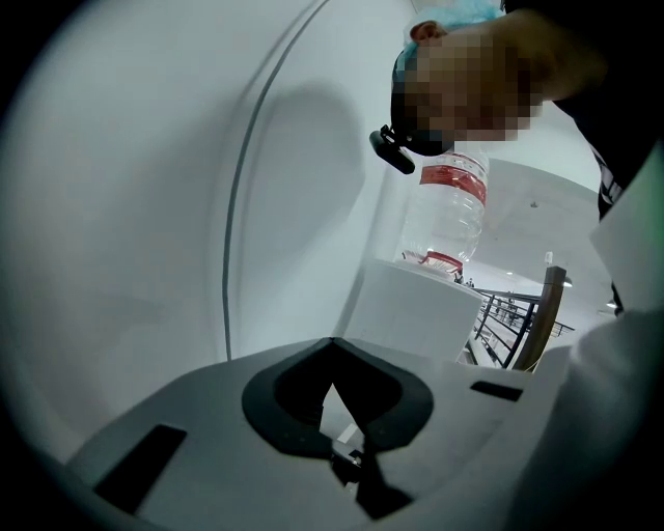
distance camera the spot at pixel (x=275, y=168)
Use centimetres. 15.1
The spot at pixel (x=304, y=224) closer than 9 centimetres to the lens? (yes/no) no
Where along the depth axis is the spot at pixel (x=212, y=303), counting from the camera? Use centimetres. 14.0
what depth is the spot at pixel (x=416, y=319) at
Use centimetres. 30.4
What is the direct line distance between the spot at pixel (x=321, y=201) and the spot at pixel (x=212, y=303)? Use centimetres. 19.2
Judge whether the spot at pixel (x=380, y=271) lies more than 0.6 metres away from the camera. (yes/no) no
